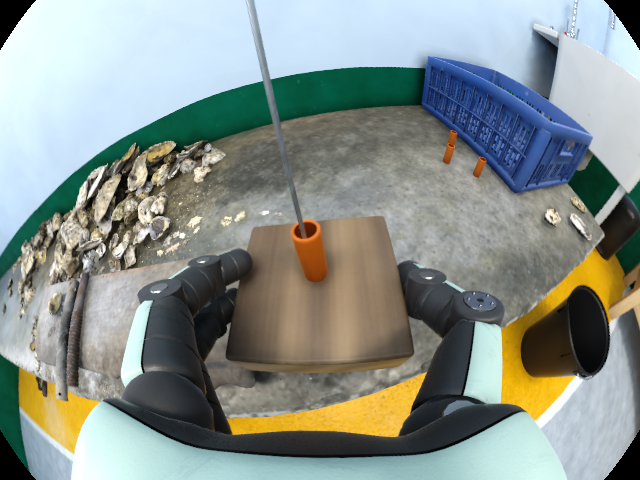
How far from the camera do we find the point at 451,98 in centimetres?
40.4

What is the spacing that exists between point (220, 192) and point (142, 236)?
0.183m

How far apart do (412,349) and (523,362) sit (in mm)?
800

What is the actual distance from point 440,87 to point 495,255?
45.4cm

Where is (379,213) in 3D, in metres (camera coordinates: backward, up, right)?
(-0.317, 0.039, 0.086)

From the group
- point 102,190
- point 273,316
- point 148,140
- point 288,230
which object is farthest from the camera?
point 148,140

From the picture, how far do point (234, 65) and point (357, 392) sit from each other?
2.074 feet

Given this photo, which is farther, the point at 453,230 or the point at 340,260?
the point at 453,230

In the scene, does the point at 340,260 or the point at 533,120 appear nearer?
the point at 340,260

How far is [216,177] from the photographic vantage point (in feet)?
1.358

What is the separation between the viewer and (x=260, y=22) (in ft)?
1.019

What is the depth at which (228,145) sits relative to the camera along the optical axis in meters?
0.491

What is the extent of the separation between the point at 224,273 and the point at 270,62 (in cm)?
51.4

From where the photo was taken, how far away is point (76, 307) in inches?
7.68

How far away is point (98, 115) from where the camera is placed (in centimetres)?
31.8

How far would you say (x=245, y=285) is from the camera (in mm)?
145

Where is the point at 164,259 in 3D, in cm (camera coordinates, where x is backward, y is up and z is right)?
(-30.6, -3.2, -25.5)

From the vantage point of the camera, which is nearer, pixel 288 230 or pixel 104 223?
pixel 288 230

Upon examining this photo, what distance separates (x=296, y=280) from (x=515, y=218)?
0.391 metres

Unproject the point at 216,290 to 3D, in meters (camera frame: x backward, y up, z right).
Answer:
(-0.116, -0.029, -0.059)

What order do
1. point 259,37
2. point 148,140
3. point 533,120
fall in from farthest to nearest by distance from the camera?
point 148,140 → point 533,120 → point 259,37

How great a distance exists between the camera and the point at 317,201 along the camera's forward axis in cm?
34.2

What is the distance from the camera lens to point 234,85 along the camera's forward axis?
420 millimetres
